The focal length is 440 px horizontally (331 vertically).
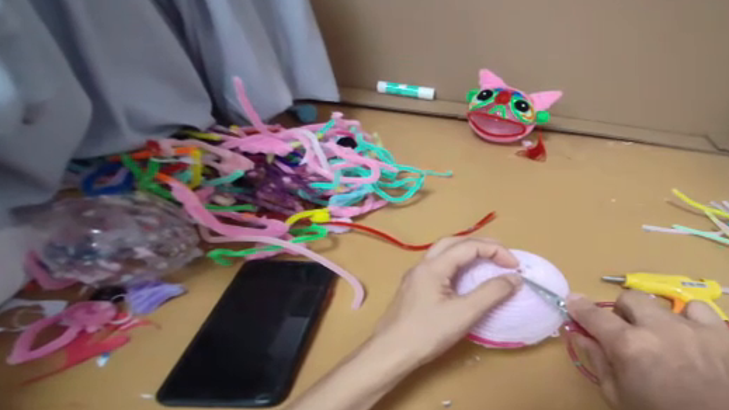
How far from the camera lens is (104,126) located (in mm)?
408

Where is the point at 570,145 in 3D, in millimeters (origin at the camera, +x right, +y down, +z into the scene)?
(339, -136, 687)

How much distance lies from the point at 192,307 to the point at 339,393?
8.33 inches

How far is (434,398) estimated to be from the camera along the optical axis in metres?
0.314

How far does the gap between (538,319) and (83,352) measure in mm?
338

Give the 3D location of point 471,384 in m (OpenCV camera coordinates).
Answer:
(0.080, 0.186, 0.318)

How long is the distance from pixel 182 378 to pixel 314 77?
0.504m

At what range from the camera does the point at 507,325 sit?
11.35 inches

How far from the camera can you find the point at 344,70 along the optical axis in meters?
0.833

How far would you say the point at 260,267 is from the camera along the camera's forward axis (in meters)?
0.443

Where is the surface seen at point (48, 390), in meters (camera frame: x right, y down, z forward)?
(-0.206, 0.173, 0.369)

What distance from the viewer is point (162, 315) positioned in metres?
0.418

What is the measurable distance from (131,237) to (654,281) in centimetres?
45.6

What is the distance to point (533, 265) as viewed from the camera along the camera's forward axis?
0.300m

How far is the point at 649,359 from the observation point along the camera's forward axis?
0.169 m

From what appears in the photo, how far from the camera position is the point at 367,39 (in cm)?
83.3

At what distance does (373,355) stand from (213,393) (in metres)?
0.142
